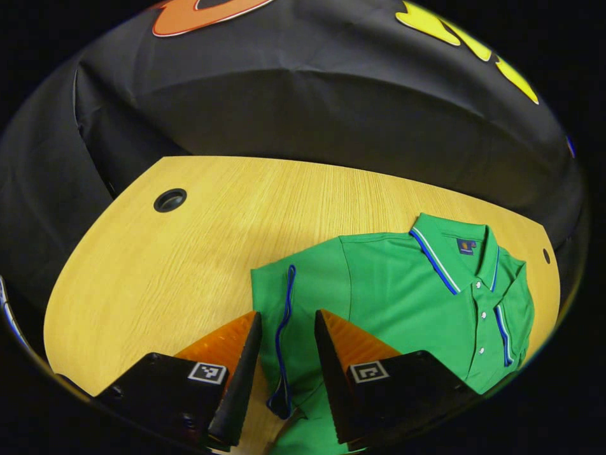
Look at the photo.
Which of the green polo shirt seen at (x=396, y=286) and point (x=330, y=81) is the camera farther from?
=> Point (x=330, y=81)
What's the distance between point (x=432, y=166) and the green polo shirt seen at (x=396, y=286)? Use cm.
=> 25 cm
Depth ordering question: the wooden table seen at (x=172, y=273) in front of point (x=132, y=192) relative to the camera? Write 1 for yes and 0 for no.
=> 1
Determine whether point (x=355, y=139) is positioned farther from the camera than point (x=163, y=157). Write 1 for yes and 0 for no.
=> 0
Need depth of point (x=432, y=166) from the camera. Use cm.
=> 29 cm
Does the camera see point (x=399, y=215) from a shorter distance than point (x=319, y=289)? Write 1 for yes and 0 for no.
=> 0
